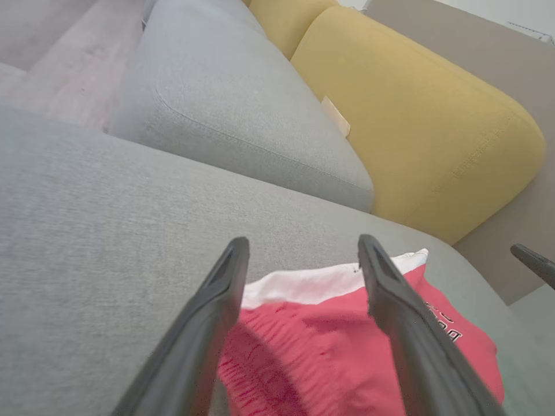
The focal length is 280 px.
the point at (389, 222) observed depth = 50.4 cm.
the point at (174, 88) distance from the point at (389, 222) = 43.8 cm.
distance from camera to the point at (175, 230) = 21.2 cm.
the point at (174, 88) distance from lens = 48.7 cm.
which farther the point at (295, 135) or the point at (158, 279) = The point at (295, 135).
